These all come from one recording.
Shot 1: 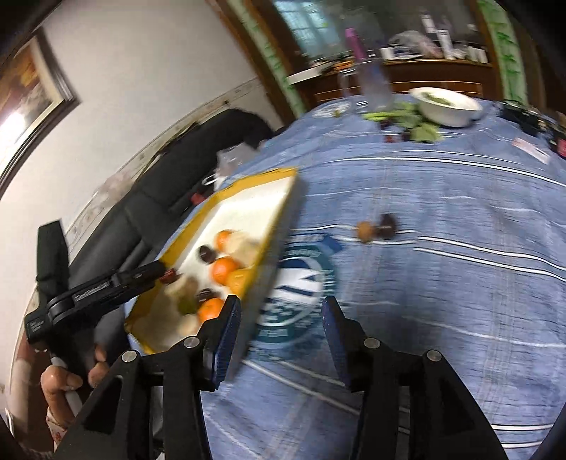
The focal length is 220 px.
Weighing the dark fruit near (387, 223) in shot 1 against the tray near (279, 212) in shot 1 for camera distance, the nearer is the dark fruit.
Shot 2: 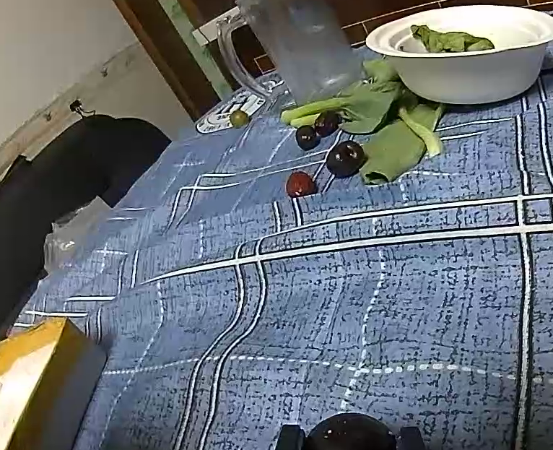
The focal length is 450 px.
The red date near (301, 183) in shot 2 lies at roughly 31.4 cm from the camera.
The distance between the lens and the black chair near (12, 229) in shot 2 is 106.9 cm.
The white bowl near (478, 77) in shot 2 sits 27.0 cm from the camera.
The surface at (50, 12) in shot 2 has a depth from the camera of 135.5 cm.
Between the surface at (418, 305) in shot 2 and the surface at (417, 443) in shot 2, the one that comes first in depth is the surface at (417, 443) in shot 2.
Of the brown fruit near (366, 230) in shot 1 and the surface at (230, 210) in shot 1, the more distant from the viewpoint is the surface at (230, 210) in shot 1.
